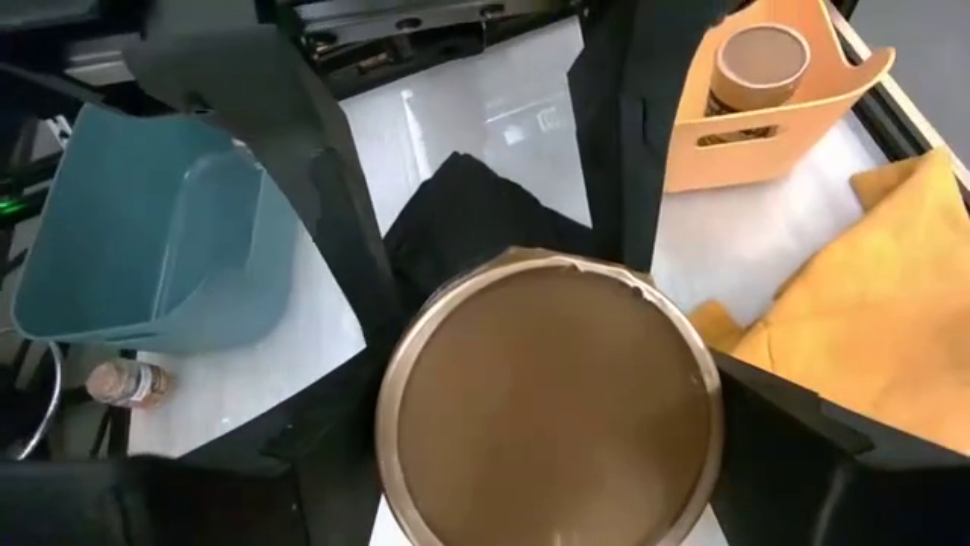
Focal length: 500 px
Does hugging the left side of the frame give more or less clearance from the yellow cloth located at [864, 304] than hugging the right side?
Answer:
more
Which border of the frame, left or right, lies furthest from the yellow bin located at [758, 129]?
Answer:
left
